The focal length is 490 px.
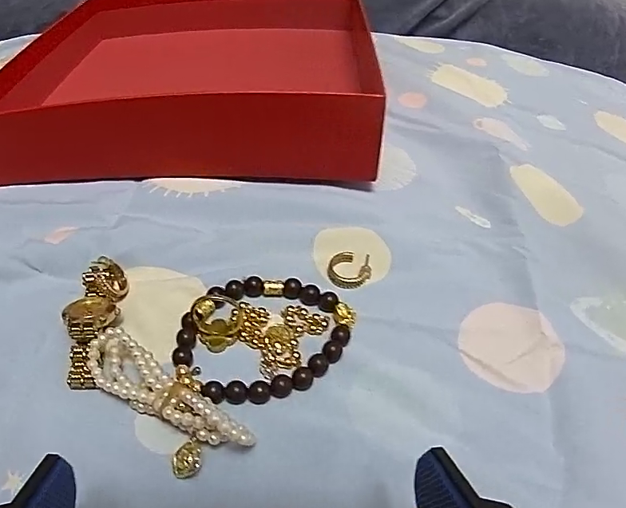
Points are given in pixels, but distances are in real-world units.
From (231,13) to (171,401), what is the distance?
0.369m

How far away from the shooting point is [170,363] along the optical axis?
174mm

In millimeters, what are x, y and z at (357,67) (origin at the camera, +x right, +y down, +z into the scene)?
(37, -142, 355)

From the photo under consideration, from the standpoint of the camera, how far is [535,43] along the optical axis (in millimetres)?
791

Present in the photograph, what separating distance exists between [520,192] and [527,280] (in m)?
0.065

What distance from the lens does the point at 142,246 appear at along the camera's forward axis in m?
0.215

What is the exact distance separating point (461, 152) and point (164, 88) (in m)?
0.207

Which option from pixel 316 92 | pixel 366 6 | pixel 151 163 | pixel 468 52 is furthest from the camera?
pixel 366 6

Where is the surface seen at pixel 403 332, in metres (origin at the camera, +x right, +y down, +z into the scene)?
(0.036, 0.030, 0.191)

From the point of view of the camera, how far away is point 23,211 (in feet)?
0.758

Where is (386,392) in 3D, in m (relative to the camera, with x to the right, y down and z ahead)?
(0.027, 0.049, 0.171)

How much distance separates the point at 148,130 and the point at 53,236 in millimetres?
70

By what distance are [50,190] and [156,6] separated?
0.246 m

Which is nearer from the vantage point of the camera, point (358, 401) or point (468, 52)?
point (358, 401)

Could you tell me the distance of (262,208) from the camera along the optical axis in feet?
0.777

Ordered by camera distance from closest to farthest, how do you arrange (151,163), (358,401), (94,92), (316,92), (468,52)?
(358,401), (316,92), (151,163), (94,92), (468,52)

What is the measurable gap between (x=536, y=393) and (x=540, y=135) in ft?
0.693

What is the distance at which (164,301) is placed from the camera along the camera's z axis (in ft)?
0.635

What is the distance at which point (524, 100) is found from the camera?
0.358 m

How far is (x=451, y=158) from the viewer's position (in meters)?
0.281

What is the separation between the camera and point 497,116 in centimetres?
32.8

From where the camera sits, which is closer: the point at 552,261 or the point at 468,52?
the point at 552,261

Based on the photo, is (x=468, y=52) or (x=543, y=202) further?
(x=468, y=52)
